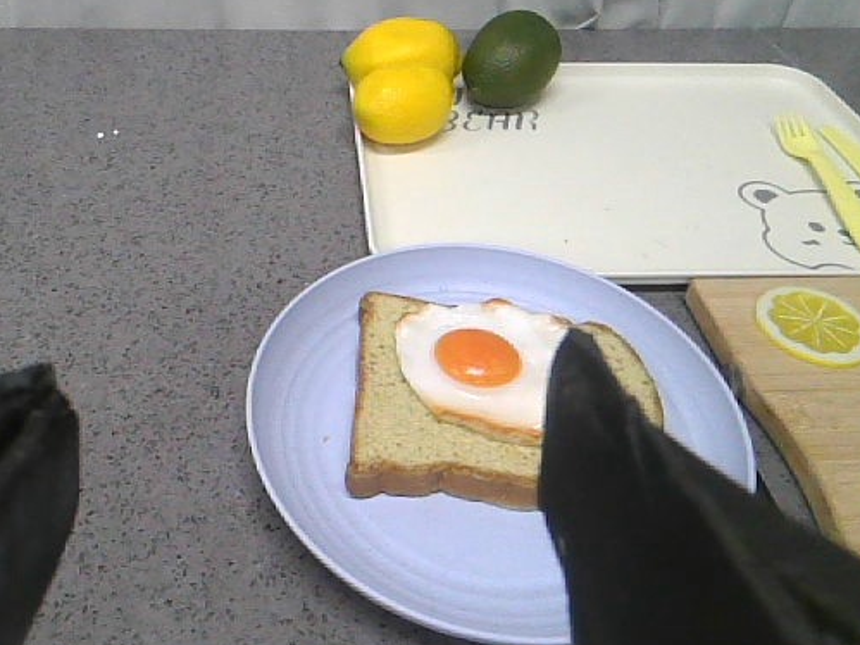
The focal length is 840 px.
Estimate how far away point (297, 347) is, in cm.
42.7
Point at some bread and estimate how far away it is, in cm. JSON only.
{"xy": [405, 452], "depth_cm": 37.2}
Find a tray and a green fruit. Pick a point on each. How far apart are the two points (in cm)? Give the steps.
Tray: at (647, 173), depth: about 58.7 cm
Green fruit: at (512, 56), depth: about 61.5 cm
Difference across the image: about 12.3 cm
Depth difference = 61.5 - 58.7 = 2.8 cm
Total distance = sqrt(difference across the image^2 + depth difference^2) = sqrt(12.3^2 + 2.8^2) = 12.6 cm
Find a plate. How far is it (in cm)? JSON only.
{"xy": [459, 566], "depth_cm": 35.4}
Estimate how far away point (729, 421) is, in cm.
38.2
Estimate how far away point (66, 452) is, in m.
0.102
